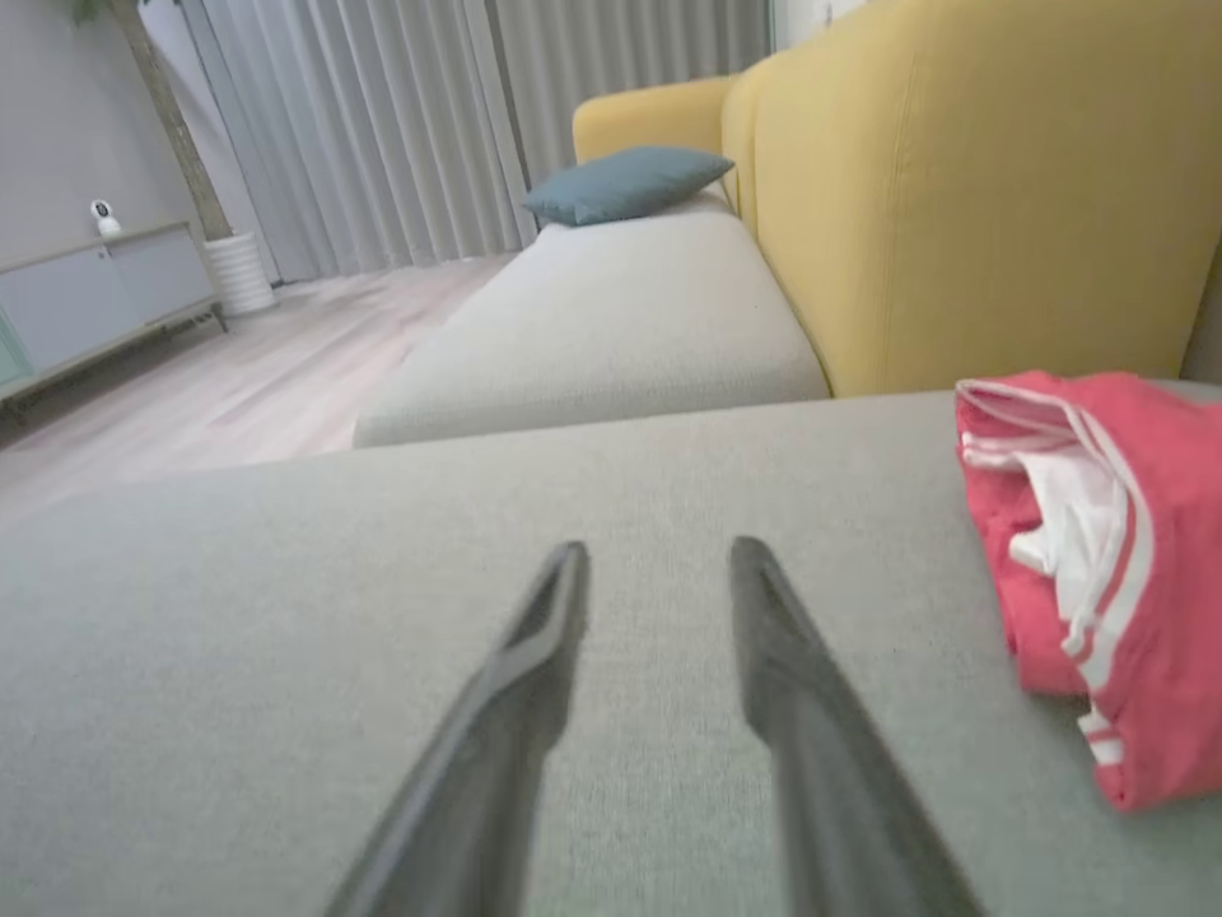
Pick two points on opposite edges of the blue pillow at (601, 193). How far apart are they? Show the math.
Physical size: about 52.7 cm
Edges: (537, 215), (717, 155)
Apparent size = sqrt((717 - 537)^2 + (215 - 155)^2) = 190 px
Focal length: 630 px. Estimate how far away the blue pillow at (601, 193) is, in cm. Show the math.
Distance = focal length * physical size / apparent size = 630 * 52.7 / 190 = 174.7 cm
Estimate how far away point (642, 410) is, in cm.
67.4
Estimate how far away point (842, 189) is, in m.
0.609
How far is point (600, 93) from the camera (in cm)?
324.8
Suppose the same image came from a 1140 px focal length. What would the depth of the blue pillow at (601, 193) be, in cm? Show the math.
Distance = focal length * physical size / apparent size = 1140 * 52.7 / 190 = 316.2 cm
